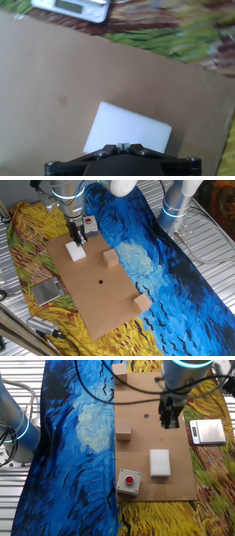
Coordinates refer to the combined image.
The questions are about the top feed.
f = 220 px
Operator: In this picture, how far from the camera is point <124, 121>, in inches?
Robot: 11.3
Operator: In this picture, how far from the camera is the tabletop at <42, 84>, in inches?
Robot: 12.7
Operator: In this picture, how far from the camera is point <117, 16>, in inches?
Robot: 12.9
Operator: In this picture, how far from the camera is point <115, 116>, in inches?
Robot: 11.4
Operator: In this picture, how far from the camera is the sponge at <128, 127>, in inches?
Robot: 11.3
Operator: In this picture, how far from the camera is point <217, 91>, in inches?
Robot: 12.5
